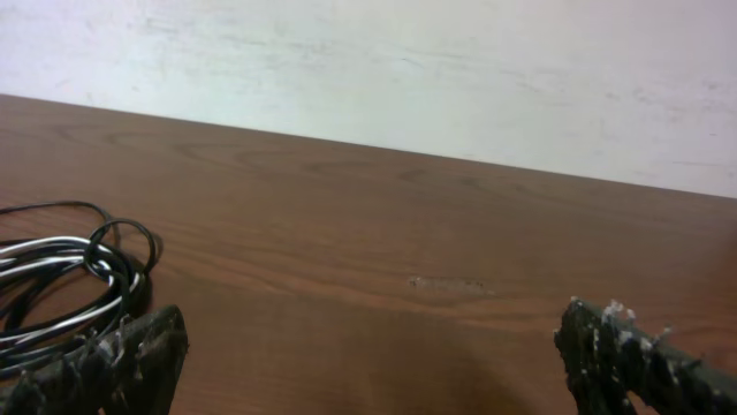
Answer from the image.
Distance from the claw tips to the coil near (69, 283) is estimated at 33 centimeters.
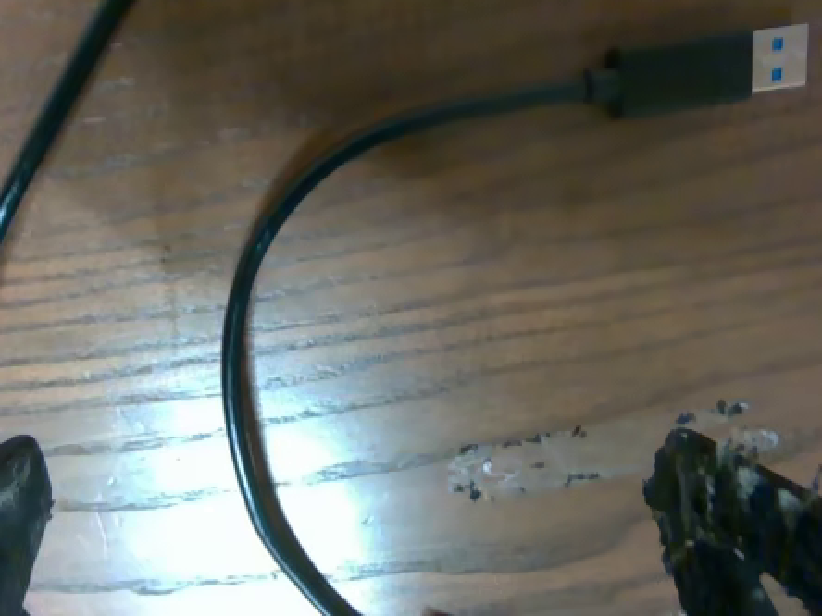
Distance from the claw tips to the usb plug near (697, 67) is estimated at 11 centimeters.
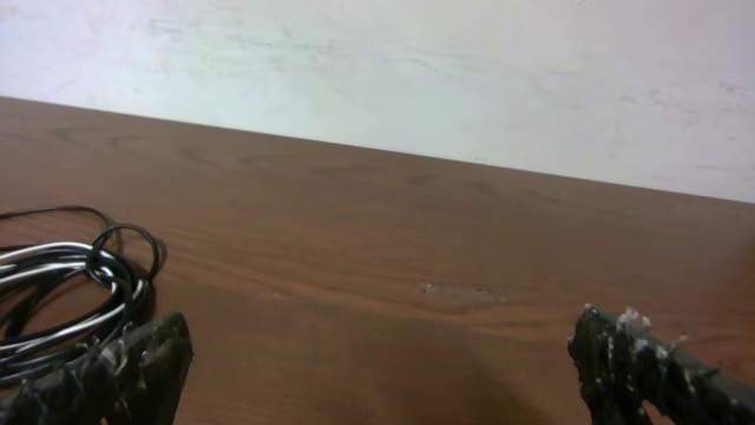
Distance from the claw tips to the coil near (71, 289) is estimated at 33 centimeters.
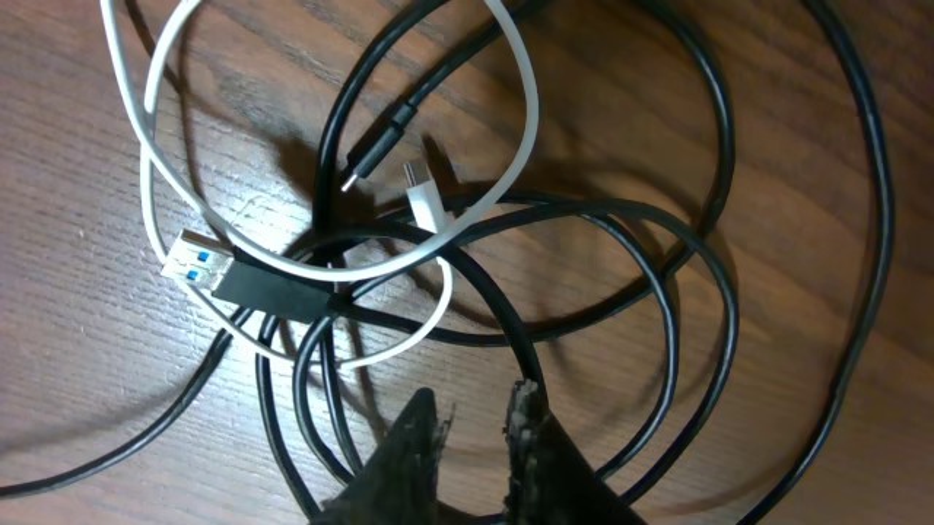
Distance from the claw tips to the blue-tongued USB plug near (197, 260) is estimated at 9 centimeters.
